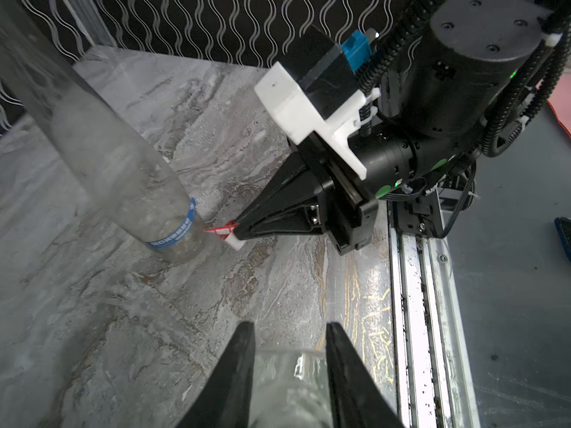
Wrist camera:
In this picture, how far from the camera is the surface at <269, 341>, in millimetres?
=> Approximately 311mm
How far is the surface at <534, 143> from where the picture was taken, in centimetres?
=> Approximately 46.2cm
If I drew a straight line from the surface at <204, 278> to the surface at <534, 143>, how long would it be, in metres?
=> Approximately 0.668m
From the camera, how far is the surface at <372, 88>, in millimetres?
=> Approximately 142mm
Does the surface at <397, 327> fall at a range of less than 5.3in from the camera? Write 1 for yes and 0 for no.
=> 0
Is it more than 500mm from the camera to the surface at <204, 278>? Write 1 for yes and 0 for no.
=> 0
